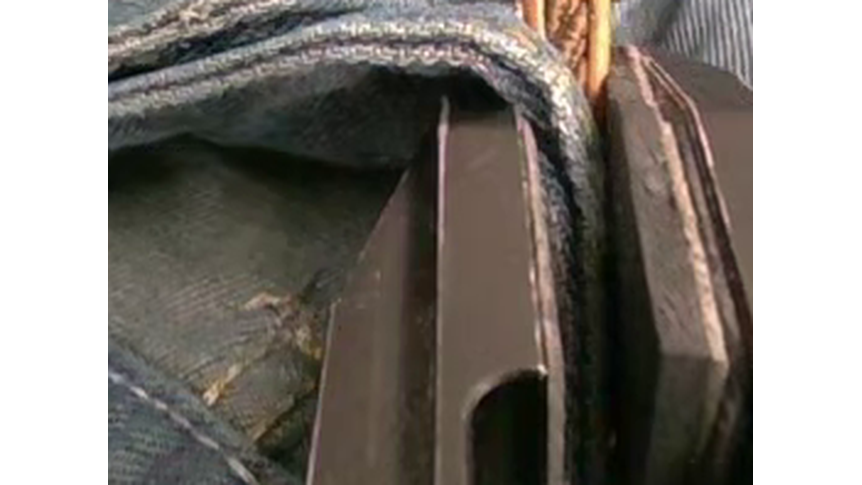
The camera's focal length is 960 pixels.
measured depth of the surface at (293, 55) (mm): 82
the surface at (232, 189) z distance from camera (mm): 111
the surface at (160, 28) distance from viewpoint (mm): 88
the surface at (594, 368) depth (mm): 71
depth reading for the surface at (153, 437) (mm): 99
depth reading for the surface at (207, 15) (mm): 87
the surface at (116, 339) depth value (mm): 104
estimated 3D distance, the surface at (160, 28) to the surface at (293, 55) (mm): 15
